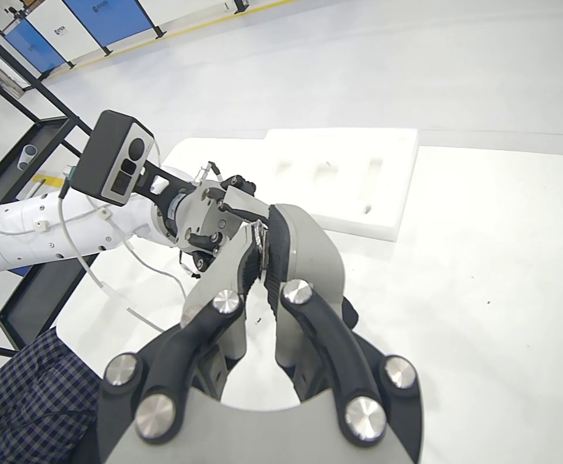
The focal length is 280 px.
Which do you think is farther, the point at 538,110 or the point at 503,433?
the point at 538,110

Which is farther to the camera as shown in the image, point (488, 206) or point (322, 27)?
point (322, 27)

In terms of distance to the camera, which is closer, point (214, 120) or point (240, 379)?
point (240, 379)

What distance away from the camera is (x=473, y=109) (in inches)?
47.92

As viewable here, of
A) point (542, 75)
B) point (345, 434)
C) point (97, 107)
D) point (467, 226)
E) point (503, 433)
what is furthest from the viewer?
point (97, 107)

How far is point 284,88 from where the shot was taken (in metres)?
1.805

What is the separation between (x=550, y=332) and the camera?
31.4cm

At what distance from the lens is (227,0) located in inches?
112.01

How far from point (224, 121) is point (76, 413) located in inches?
67.63

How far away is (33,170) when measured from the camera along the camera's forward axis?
824 millimetres

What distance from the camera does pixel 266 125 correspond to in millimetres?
1668

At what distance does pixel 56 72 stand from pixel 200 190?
637.1 cm

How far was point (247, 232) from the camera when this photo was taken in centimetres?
12.0

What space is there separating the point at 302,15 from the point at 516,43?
1.673m

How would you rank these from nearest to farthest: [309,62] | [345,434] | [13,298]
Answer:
[345,434]
[13,298]
[309,62]

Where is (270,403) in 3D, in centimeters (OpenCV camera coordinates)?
(-1.7, 23.7, 38.1)

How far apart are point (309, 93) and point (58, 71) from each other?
17.220 ft

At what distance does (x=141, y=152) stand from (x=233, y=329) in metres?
0.196

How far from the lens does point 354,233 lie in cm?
46.2

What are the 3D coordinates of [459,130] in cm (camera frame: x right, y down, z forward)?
(77.4, -44.5, 118.8)

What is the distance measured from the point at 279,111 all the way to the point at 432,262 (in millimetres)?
1535

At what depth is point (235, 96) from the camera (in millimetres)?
1977

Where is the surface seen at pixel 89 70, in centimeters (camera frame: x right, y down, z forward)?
(-295.8, -248.5, 394.0)
